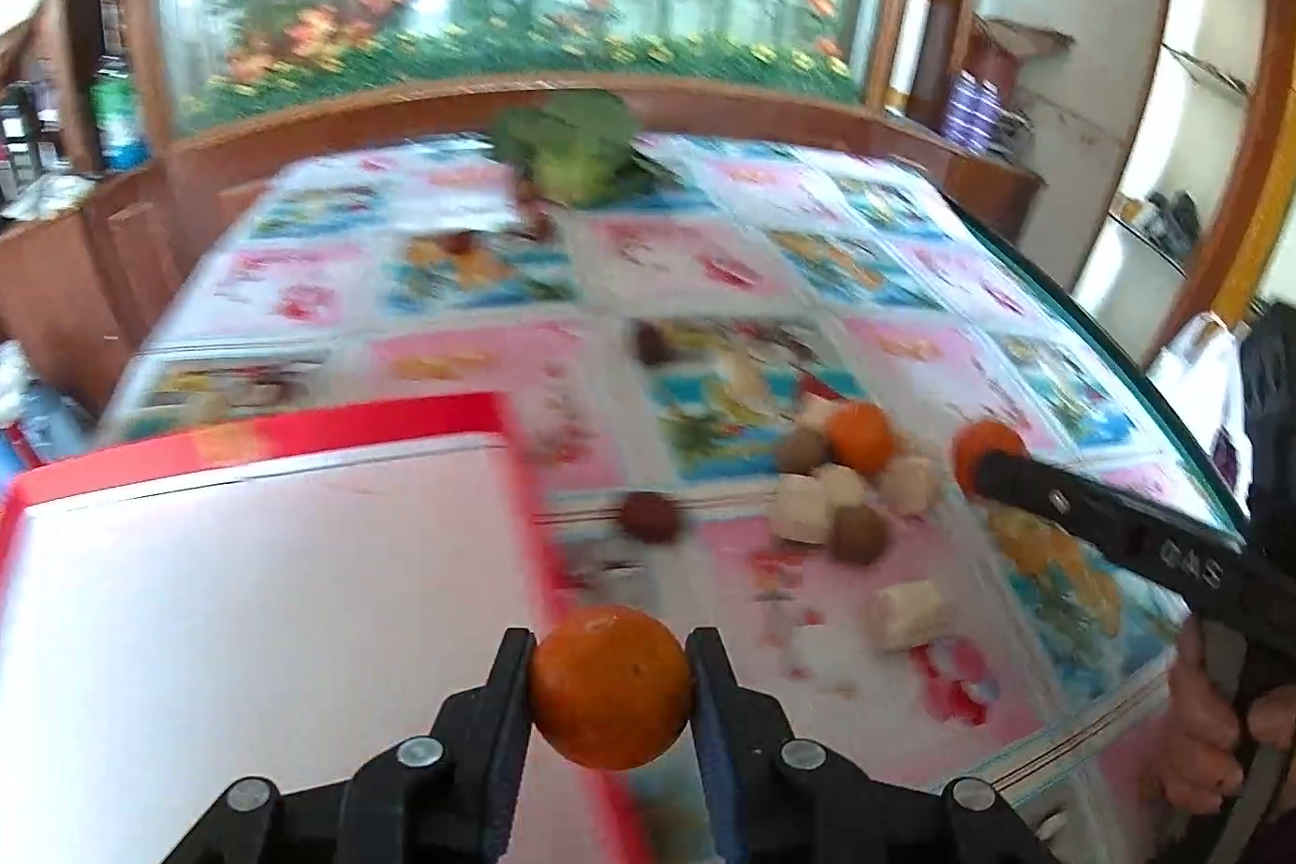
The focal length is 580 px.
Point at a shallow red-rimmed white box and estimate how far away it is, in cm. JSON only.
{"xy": [272, 596], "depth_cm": 18.6}
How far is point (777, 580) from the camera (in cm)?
21.6
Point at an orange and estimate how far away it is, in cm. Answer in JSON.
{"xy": [611, 677], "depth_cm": 9.7}
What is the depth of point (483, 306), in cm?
32.6
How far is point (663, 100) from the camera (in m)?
1.06
